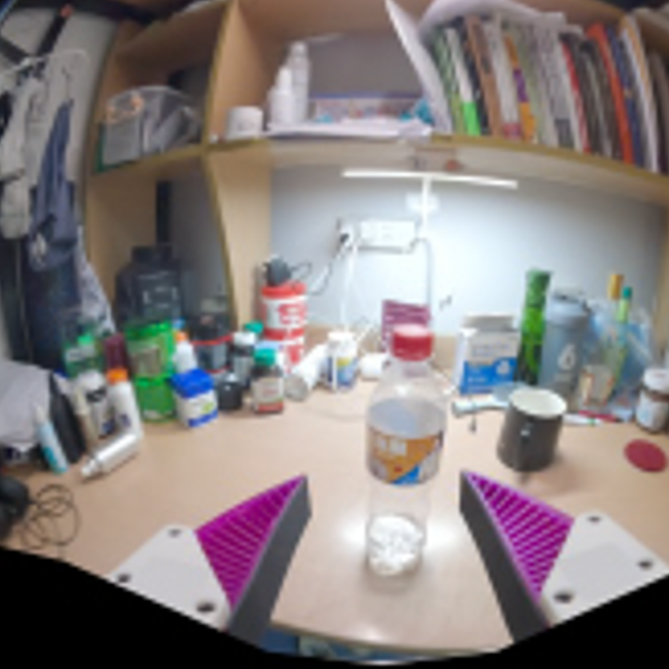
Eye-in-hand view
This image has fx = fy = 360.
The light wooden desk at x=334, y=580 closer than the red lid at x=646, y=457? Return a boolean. True
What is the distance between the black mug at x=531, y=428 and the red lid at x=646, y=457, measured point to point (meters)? About 0.266 m
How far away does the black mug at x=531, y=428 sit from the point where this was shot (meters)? About 0.430 m
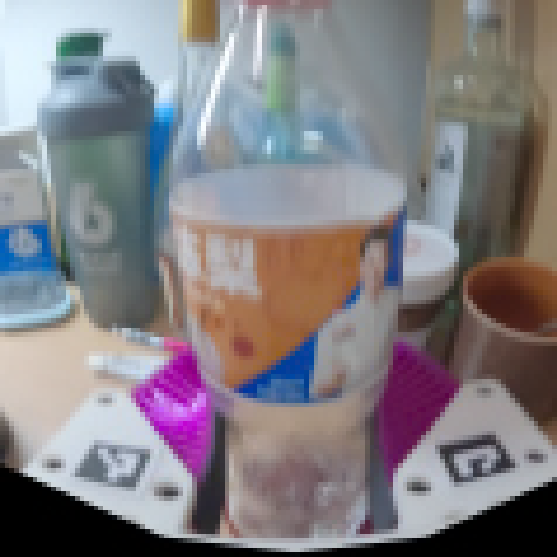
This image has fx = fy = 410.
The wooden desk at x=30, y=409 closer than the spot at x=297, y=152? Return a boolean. False
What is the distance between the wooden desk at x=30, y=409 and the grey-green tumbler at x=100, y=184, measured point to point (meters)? About 0.180 m
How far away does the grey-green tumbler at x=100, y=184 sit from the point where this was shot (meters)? About 0.271 m
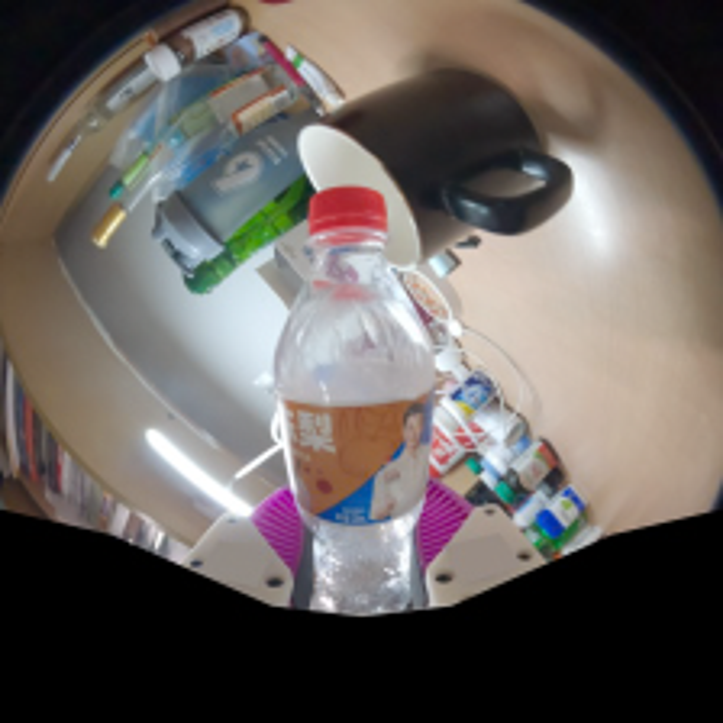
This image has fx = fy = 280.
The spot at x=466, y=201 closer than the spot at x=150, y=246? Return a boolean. True
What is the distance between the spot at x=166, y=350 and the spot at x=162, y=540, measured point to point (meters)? About 0.388 m
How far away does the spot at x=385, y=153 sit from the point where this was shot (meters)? About 0.083 m
